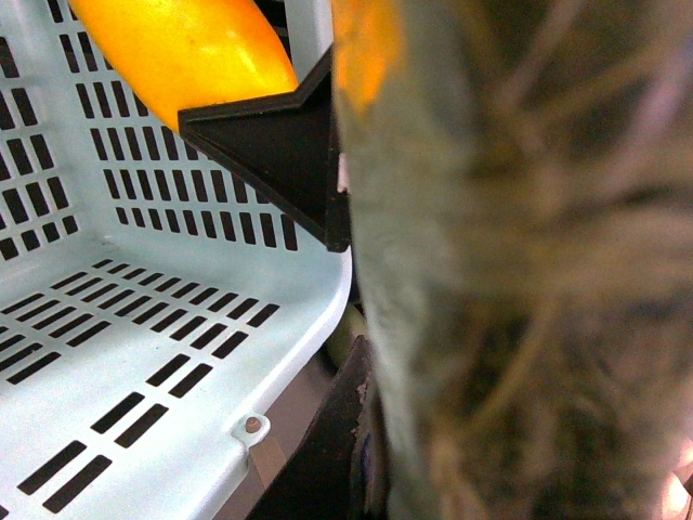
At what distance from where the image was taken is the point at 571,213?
0.200 feet

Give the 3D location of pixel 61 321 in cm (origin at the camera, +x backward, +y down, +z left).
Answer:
(-25.4, 4.1, 18.0)

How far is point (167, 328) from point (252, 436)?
0.311 ft

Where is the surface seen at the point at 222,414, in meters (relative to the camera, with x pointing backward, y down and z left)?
(-0.170, 0.065, 0.054)

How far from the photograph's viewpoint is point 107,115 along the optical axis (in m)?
0.276

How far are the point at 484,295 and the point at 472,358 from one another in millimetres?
10

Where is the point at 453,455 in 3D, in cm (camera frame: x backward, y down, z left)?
(-6.9, 3.3, -1.6)

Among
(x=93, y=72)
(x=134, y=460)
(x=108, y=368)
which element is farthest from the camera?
(x=93, y=72)

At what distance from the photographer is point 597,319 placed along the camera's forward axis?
2.51 inches

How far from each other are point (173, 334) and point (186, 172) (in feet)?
0.335

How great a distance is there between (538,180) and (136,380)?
0.662 ft

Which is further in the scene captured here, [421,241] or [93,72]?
[93,72]

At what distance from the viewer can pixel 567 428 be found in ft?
0.221

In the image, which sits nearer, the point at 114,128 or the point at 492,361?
the point at 492,361

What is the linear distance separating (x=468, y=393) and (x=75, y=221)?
0.330m

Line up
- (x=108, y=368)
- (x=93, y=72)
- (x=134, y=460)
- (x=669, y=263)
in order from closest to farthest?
(x=669, y=263), (x=134, y=460), (x=108, y=368), (x=93, y=72)

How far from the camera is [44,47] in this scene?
0.272m

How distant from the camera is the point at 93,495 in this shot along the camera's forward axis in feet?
0.511

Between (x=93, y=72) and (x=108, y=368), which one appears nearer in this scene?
(x=108, y=368)

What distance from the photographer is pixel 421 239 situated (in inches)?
2.67

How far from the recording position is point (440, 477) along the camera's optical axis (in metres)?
0.069

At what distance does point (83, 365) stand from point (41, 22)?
219 mm

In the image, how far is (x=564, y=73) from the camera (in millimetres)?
57
